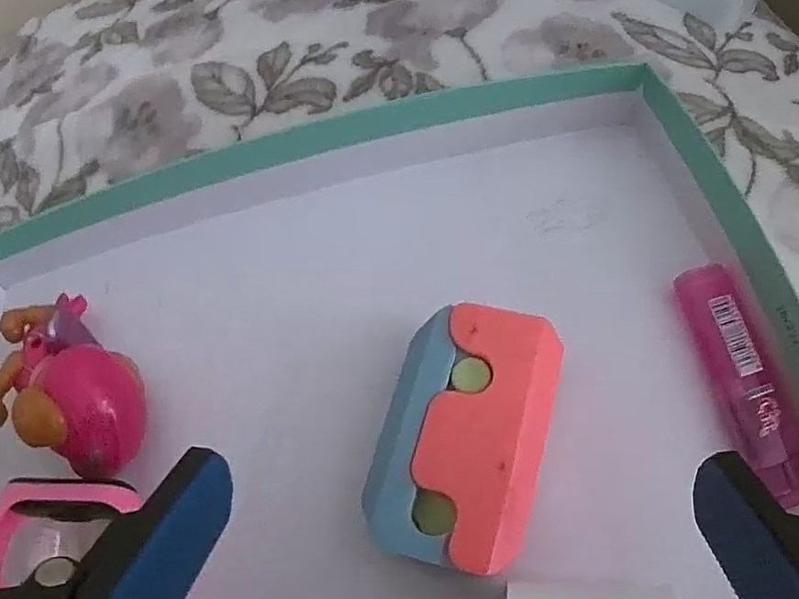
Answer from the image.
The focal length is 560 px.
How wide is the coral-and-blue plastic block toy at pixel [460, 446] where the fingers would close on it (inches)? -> Roughly 1.6 inches.
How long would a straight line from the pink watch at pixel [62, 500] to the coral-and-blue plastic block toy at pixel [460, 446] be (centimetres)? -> Roughly 11.9 centimetres.
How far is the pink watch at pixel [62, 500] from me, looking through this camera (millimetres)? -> Roughly 127 millimetres.
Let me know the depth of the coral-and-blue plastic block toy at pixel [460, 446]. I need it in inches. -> Roughly 5.4 inches.
